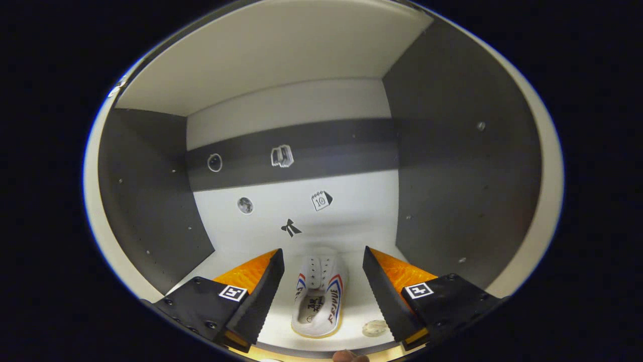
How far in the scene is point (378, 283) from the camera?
9.1 cm

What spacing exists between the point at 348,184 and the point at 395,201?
11.1 cm

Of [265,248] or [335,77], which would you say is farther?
[265,248]

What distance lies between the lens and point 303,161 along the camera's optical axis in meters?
0.30

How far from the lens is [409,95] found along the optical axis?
188mm

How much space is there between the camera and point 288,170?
11.83 inches

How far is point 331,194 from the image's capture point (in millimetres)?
310

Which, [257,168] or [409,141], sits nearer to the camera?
[409,141]

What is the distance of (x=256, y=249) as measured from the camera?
1.100 feet

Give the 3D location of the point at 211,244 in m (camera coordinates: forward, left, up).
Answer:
(0.340, 0.308, -0.188)

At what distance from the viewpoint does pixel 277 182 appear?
1.000 ft

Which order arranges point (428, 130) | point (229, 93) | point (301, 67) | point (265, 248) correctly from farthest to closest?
point (265, 248) > point (229, 93) > point (301, 67) > point (428, 130)

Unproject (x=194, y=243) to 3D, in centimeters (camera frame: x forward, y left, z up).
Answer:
(27.4, 31.6, -16.3)

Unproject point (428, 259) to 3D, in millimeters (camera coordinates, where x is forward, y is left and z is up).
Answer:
(188, -169, -135)

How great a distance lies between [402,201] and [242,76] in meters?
0.41

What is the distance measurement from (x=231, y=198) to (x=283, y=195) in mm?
124

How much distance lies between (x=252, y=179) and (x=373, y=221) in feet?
0.89

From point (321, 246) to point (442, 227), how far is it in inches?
9.94

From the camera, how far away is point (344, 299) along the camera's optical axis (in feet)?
0.63

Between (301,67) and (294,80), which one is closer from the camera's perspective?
(301,67)

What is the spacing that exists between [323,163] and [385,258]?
0.730ft

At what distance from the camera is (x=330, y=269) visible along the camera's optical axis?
242 millimetres

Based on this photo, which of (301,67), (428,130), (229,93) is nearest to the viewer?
(428,130)
